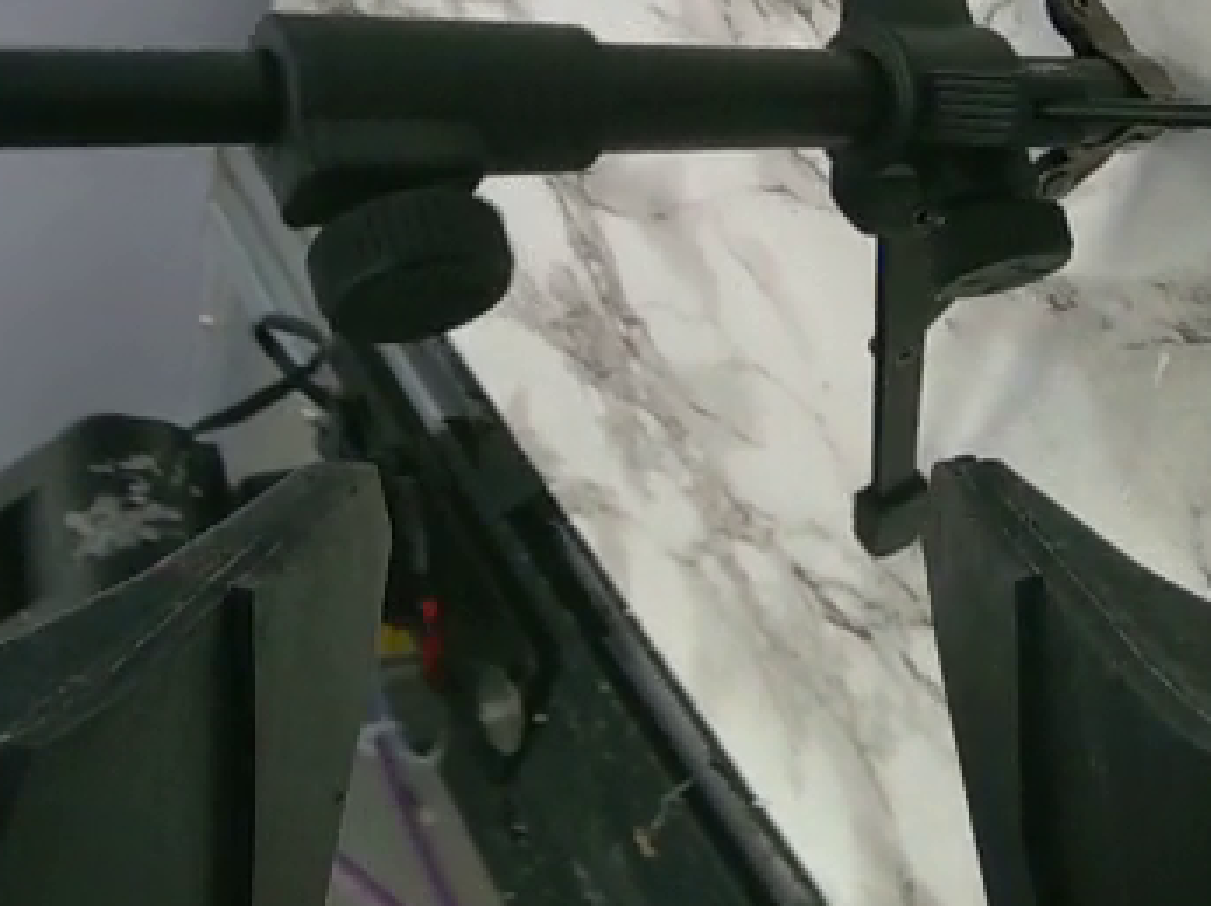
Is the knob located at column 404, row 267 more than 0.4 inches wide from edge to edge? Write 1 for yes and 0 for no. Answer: 1
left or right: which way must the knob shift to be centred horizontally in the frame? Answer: Right.
